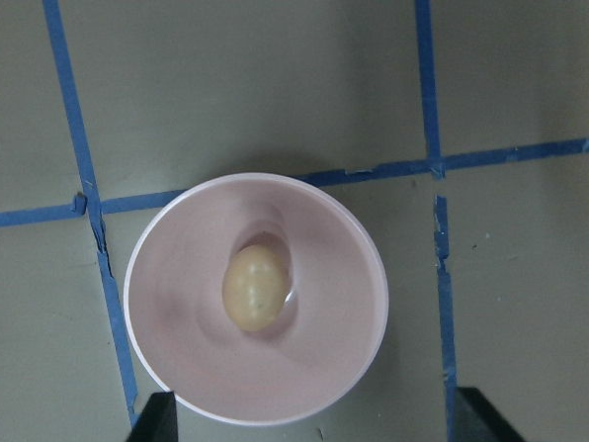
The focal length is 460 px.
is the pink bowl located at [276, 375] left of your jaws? Yes.
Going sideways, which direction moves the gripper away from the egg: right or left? Right.
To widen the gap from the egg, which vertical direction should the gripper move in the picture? Down.
